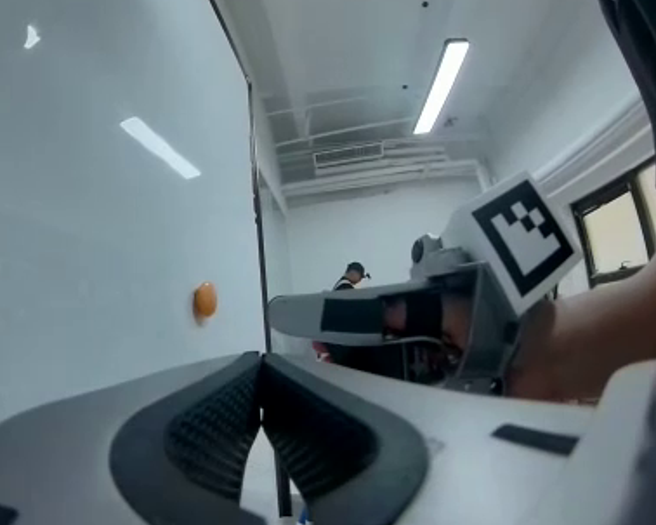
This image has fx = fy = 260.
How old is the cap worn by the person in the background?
Can't tell from the photo.
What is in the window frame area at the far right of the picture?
It is a dark-framed window.
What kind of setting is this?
An indoor room with white walls.
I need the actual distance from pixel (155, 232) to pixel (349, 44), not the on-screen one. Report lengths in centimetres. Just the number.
279.4
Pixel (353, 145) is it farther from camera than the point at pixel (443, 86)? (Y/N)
Y
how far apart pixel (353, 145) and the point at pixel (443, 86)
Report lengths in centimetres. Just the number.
146.0
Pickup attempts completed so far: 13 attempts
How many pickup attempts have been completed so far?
So far, 13 pickup attempts have been completed.
